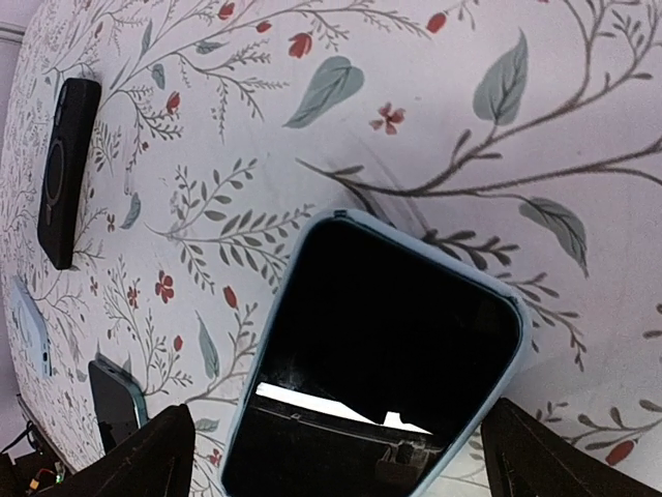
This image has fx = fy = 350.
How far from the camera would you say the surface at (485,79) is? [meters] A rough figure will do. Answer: 0.09 meters
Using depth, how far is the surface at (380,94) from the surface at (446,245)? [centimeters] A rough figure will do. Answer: 5 centimeters
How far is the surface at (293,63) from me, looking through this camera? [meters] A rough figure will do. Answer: 0.12 meters
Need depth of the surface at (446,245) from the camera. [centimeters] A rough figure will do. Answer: 10 centimeters
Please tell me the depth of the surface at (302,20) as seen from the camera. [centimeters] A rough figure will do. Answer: 12 centimeters
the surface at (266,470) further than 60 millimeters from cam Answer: yes
